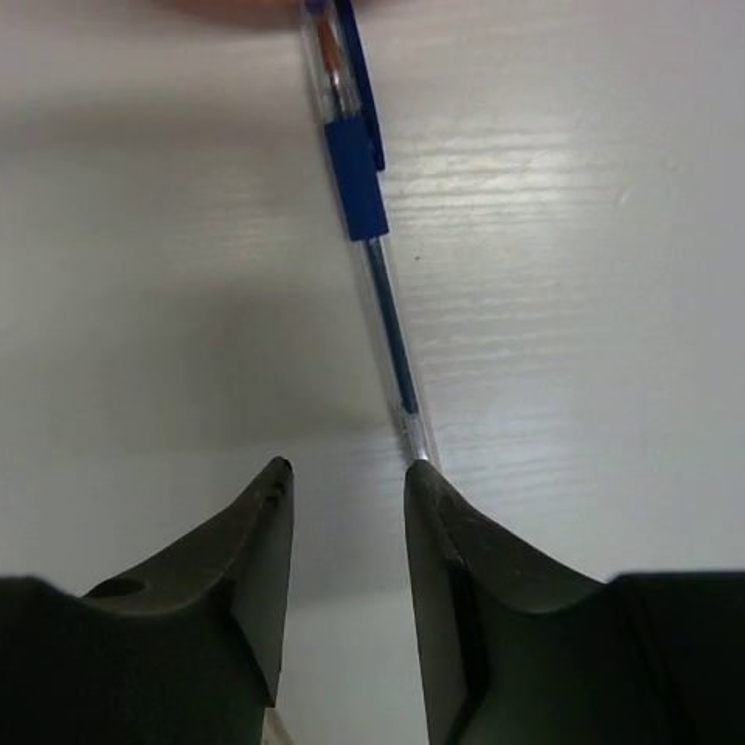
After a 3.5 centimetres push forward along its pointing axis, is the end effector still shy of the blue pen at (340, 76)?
yes

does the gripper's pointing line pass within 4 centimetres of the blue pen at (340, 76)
no

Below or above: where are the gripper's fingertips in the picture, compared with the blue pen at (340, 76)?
below

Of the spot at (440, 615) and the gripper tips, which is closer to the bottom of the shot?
the spot at (440, 615)

